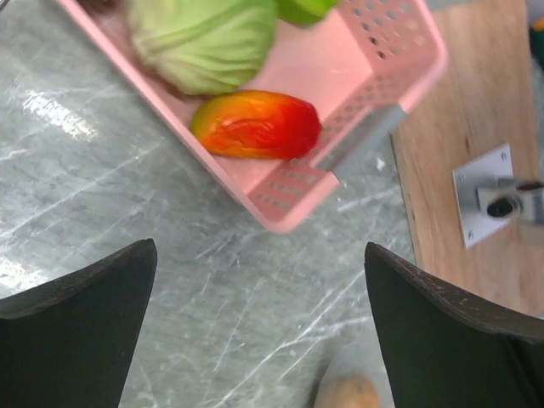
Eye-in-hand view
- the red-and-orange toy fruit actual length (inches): 4
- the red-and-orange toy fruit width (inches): 2
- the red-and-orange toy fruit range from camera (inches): 11
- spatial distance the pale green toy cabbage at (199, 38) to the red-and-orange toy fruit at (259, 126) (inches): 3
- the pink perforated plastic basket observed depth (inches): 11
